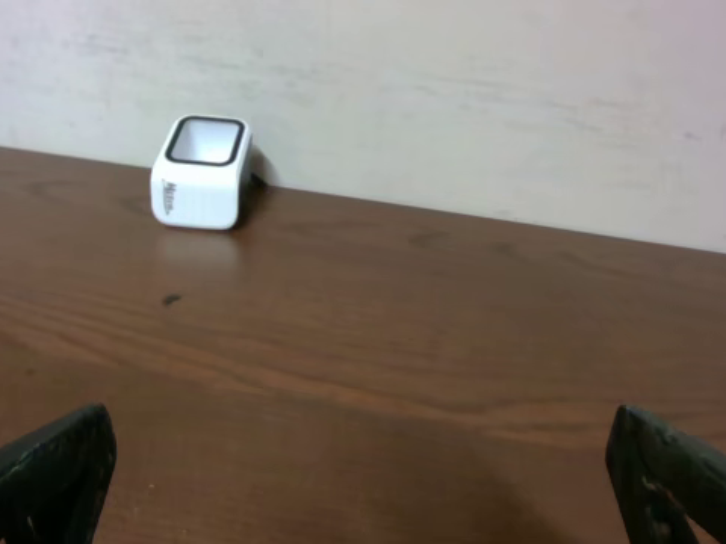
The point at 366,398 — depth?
0.328 metres
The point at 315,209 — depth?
0.576 metres
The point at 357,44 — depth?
0.529 metres
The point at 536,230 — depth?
0.591 metres
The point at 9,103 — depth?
0.620 metres
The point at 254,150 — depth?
0.604 metres
